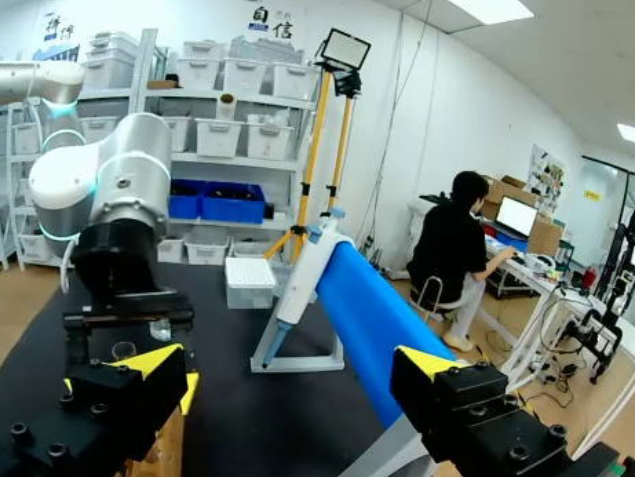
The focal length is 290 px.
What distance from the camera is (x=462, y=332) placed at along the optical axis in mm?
1773

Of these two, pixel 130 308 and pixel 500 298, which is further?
pixel 500 298

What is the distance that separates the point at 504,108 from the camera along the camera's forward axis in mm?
2773

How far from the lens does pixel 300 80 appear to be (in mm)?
1668

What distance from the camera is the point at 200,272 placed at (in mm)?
722

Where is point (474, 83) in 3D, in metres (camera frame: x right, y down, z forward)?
(1.789, -1.722, 2.567)

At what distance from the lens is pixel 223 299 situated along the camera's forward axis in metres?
0.628

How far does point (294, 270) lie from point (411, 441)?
0.227 meters

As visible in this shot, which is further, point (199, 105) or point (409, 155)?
point (409, 155)

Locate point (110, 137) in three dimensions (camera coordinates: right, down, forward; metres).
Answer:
(-0.270, -0.139, 0.297)

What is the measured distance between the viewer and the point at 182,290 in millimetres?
626

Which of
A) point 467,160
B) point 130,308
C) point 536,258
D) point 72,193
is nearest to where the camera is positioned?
point 130,308

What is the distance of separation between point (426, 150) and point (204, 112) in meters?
2.076

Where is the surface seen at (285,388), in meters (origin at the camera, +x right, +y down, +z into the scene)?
(-0.047, 0.241, 0.423)

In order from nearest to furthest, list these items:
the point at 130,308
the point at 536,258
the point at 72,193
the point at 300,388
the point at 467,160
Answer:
the point at 130,308 → the point at 72,193 → the point at 300,388 → the point at 536,258 → the point at 467,160

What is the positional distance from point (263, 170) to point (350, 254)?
7.161ft

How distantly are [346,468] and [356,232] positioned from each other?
250.9 centimetres

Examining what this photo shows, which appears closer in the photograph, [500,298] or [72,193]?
[72,193]

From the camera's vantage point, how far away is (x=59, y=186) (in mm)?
240

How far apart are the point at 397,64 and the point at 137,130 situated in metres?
2.675

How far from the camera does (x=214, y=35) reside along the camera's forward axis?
1808 mm

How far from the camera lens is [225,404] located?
0.365 metres

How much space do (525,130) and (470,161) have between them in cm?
125.3
